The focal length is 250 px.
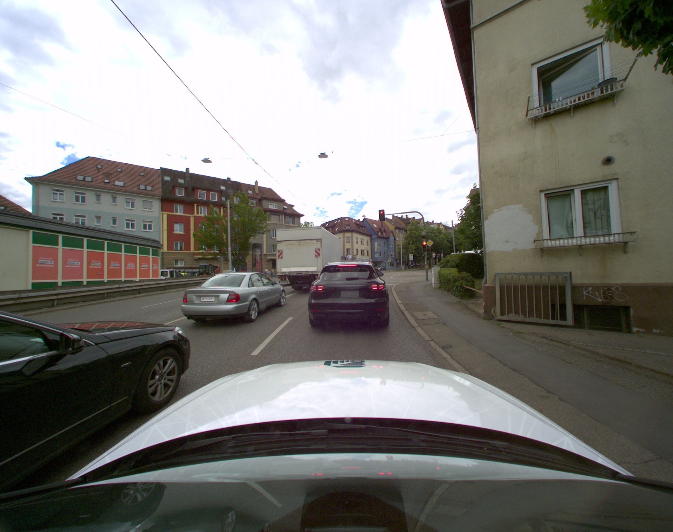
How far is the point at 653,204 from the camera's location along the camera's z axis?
4.82 metres

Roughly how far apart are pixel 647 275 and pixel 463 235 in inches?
494

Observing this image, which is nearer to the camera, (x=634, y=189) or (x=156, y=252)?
(x=634, y=189)

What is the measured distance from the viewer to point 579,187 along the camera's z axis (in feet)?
17.8

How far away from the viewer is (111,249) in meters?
14.8

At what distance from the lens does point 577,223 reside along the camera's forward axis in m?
5.44

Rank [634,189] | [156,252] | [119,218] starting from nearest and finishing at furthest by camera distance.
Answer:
[634,189]
[156,252]
[119,218]

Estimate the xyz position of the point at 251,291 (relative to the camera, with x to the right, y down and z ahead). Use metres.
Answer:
(-2.49, 0.74, 6.99)

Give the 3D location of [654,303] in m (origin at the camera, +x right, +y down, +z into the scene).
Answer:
(5.85, 0.71, 4.71)

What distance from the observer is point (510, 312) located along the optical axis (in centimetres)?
595

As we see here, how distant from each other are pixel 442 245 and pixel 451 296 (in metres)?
63.3

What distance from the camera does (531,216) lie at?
5850 millimetres

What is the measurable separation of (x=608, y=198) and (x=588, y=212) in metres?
0.38

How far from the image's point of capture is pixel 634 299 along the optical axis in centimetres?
485

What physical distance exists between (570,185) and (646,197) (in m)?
1.18

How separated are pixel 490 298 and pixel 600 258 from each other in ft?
7.13

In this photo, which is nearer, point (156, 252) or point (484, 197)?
point (484, 197)

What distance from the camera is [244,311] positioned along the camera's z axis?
662cm

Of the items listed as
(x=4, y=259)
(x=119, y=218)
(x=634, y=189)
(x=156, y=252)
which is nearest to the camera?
(x=634, y=189)

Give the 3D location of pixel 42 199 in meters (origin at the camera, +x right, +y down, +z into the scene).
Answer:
(-41.25, -8.90, 34.83)

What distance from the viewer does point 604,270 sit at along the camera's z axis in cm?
517

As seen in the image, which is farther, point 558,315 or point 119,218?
point 119,218

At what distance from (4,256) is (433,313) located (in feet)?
53.8
